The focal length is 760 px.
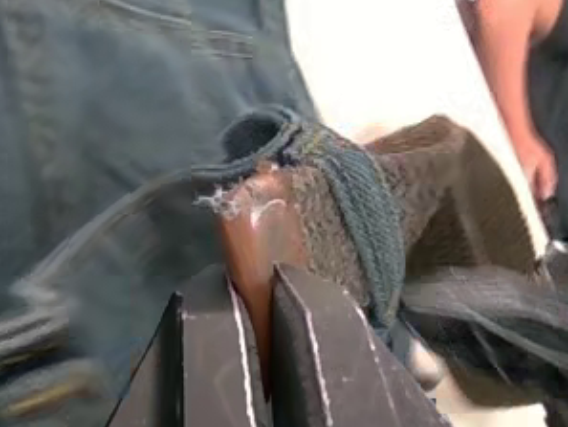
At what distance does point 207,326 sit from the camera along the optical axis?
0.256ft

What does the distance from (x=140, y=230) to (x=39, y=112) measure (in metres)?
0.039

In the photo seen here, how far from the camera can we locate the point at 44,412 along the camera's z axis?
0.360ft

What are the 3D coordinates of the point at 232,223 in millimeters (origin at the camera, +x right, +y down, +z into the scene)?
(-6, 1, 89)

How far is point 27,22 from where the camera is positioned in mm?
168

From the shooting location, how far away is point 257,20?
0.937ft

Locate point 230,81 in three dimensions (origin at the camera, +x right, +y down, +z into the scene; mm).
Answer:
(-19, -43, 250)

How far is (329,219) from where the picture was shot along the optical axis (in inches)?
5.14

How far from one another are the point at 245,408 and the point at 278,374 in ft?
0.047

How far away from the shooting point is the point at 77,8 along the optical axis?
0.189m

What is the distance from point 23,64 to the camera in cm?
16.3

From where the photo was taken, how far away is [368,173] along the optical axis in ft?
0.478

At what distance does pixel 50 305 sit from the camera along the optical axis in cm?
13.0

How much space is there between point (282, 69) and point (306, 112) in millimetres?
18

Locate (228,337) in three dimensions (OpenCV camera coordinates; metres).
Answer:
(-0.006, 0.013, 0.077)
